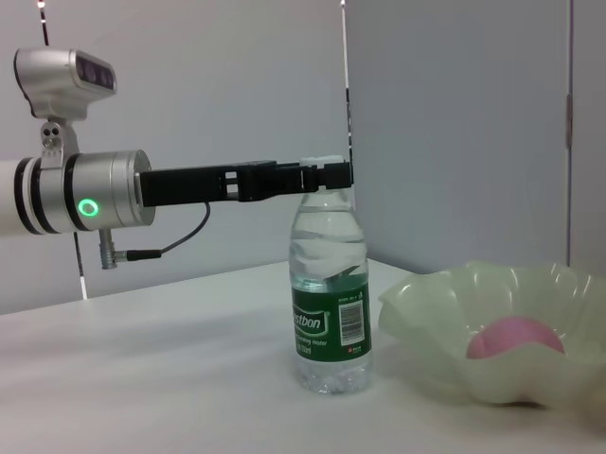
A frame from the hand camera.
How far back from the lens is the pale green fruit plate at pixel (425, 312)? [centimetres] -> Roughly 50.2 cm.
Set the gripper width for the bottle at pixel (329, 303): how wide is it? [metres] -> About 0.057 m across.
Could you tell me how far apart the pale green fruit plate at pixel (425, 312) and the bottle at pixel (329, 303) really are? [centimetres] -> It comes to 12.5 cm.
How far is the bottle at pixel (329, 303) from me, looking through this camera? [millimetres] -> Its depth is about 415 mm.
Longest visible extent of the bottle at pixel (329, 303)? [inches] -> About 6.0 in.
